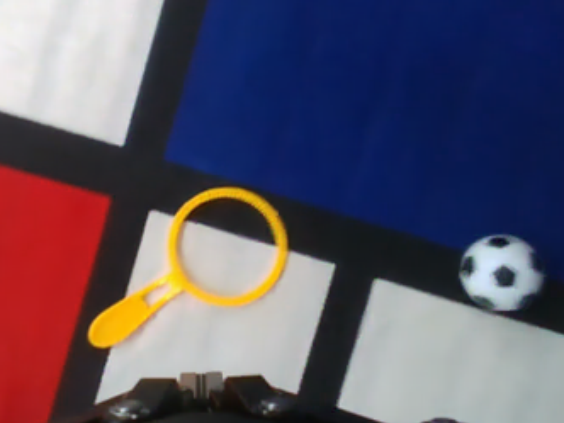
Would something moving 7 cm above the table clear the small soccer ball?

yes

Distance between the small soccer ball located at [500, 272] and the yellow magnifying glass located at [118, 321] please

18.3 cm

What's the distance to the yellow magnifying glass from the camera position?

38.3 cm

